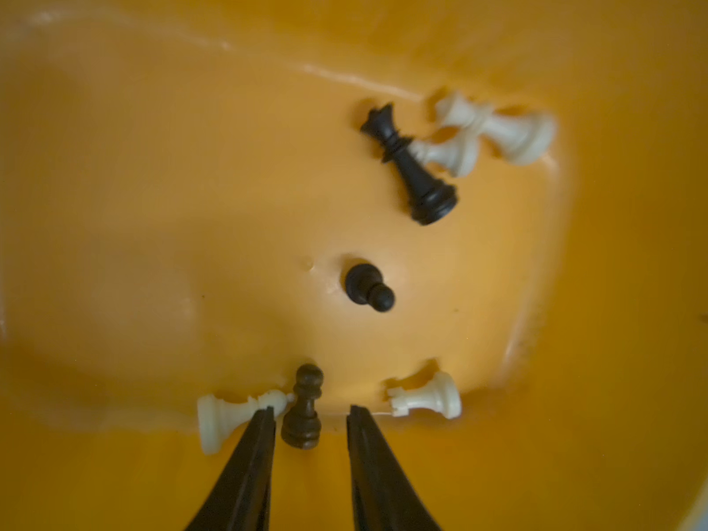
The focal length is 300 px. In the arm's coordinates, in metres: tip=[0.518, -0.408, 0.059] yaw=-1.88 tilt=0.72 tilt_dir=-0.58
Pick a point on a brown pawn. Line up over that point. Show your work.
Brown pawn: pixel (301, 423)
Going straight down, the gripper lands at: (297, 406)
Error right in the picture ≈ 0.002 m
Error up in the picture ≈ -0.007 m
Picture right, in the arm's axes = (cos(yaw), sin(yaw)) = (cos(-1.88), sin(-1.88)) = (-0.304, -0.953)
Picture up, in the arm's axes = (-sin(yaw), cos(yaw)) = (0.953, -0.304)
Move = error right × picture right + error up × picture up = 0.002 × (-0.304, -0.953) + (-0.007) × (0.953, -0.304) = (-0.007, 0.000) m
Goal = tip + move = (0.518, -0.408) + (-0.007, 0.000) = (0.511, -0.408) m
Distance to move = √((-0.007)² + 0.000²) = 0.007 m
Already lined up (within 0.02 m)? 0.007 < 0.02, so yes
